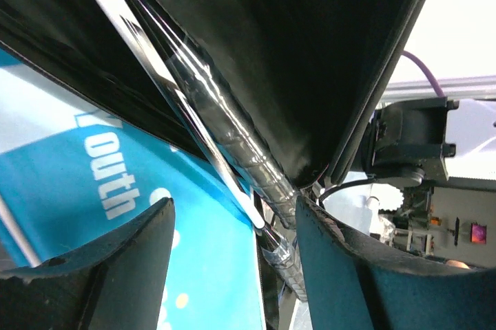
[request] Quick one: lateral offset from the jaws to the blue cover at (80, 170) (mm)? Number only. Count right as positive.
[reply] -65
